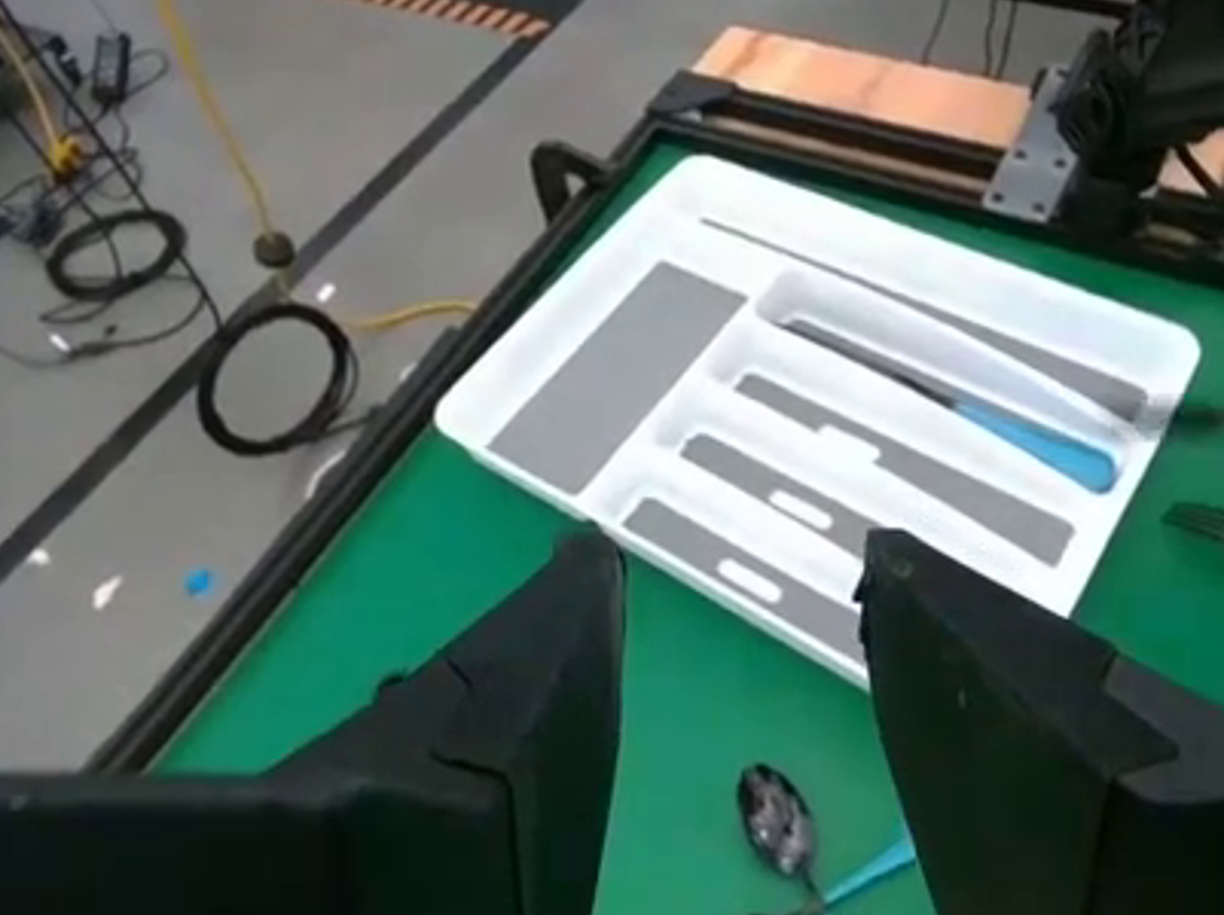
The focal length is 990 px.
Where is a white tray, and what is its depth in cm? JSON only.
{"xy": [697, 422], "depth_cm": 65.3}
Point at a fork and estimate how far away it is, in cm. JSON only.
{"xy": [1207, 523], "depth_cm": 56.8}
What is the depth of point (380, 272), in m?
2.093
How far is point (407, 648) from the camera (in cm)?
59.4
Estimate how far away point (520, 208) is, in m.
2.163
